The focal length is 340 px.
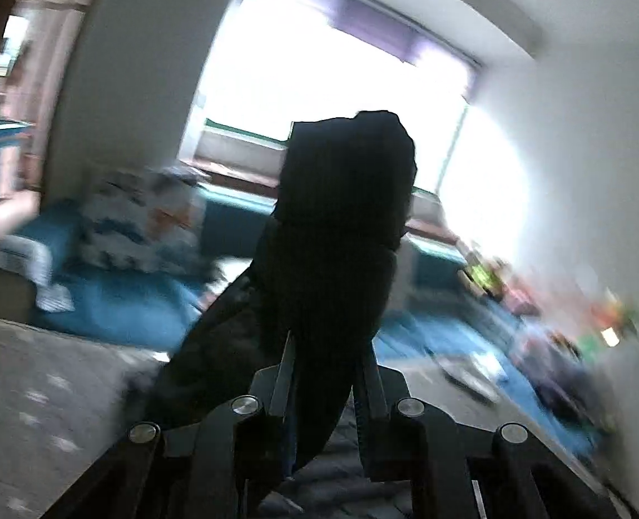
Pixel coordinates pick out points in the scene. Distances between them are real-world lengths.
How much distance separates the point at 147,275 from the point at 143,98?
957 mm

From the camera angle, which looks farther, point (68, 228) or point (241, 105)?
point (241, 105)

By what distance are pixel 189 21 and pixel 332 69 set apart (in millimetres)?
1195

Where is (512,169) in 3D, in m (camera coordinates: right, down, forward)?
(1.384, -0.638, 2.124)

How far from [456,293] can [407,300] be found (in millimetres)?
460

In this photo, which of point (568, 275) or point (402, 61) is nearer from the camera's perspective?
point (568, 275)

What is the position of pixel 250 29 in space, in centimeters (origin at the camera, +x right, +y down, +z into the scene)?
(-51.2, -164.3, 201.9)

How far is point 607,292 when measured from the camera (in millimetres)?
1314

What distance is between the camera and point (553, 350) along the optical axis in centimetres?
142.4

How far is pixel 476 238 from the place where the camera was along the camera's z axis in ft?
7.88

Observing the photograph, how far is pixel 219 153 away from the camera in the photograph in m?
2.26

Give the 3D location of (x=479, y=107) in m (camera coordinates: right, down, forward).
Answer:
(1.368, -1.298, 2.499)

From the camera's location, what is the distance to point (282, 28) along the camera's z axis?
6.775 ft

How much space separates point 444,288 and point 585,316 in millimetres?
962

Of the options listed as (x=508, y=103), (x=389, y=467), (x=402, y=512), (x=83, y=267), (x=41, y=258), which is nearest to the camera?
(x=389, y=467)

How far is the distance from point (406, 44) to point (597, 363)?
257.9cm

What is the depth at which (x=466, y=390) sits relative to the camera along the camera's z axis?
2.516ft

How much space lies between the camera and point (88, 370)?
45.0cm

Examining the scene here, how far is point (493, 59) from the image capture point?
219.4cm

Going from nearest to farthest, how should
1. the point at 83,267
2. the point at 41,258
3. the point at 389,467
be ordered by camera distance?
1. the point at 389,467
2. the point at 41,258
3. the point at 83,267

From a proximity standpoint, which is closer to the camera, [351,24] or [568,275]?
[568,275]

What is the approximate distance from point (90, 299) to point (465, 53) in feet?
10.29

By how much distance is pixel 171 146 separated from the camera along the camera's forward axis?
1.69m
